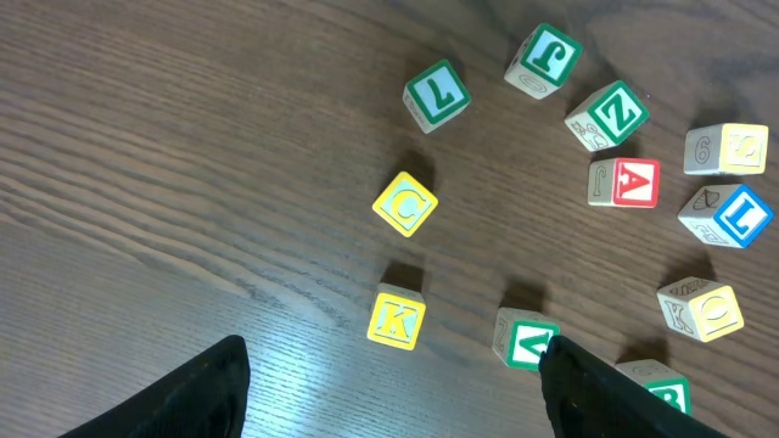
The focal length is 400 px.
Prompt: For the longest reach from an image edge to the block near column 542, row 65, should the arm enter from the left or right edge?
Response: Left.

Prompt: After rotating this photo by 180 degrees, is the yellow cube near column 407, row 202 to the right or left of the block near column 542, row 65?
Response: Right.

